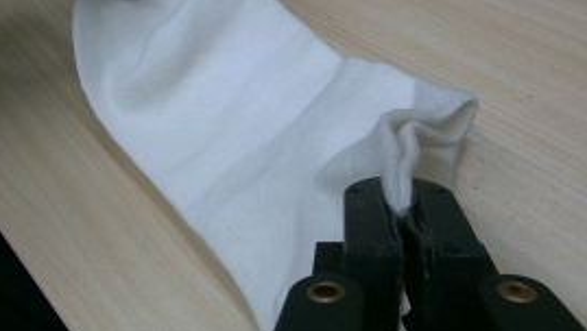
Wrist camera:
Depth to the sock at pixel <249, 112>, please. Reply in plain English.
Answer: From the lens, the sock at pixel <249, 112> is about 0.185 m away.
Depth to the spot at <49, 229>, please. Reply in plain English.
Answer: From the lens, the spot at <49, 229> is about 0.190 m away.
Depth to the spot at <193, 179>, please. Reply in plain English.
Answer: From the lens, the spot at <193, 179> is about 0.179 m away.
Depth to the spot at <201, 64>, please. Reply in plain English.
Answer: From the lens, the spot at <201, 64> is about 0.195 m away.
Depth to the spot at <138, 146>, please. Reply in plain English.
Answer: From the lens, the spot at <138, 146> is about 0.190 m away.
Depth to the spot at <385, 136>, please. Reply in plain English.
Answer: From the lens, the spot at <385, 136> is about 0.108 m away.
